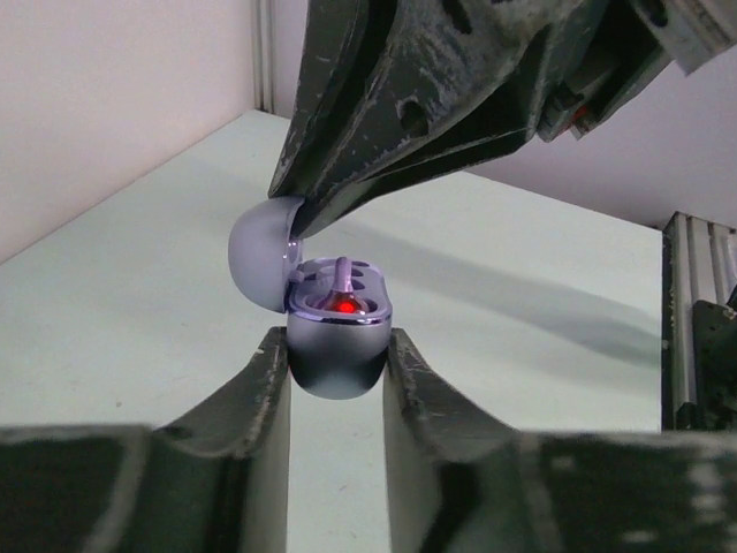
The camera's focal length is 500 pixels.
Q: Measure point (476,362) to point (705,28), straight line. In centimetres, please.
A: 46.9
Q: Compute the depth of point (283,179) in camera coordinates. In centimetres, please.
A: 14.8
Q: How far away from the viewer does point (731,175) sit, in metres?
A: 0.710
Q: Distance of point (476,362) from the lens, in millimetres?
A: 515
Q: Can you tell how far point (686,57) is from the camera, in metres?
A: 0.069
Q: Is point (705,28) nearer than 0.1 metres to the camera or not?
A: yes
